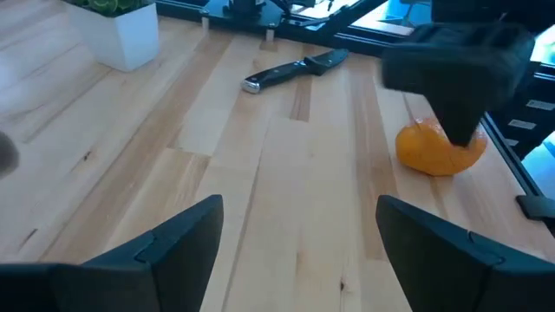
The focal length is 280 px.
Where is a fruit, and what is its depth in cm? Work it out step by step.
Location: (427, 152)
Opposite edges: (396, 139), (479, 156)
Apparent size = √((479 - 396)² + (156 - 139)²) = 85 px
Physical size ≈ 7.9 cm
Depth = focal length · physical size / apparent size = 280 · 7.9 / 85 = 26.0 cm
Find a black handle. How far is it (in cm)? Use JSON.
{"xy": [274, 76], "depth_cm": 35.9}
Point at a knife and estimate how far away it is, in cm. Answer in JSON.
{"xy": [313, 65], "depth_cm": 39.3}
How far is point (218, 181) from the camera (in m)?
0.244
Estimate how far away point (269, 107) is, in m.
0.330
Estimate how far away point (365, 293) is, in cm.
19.4
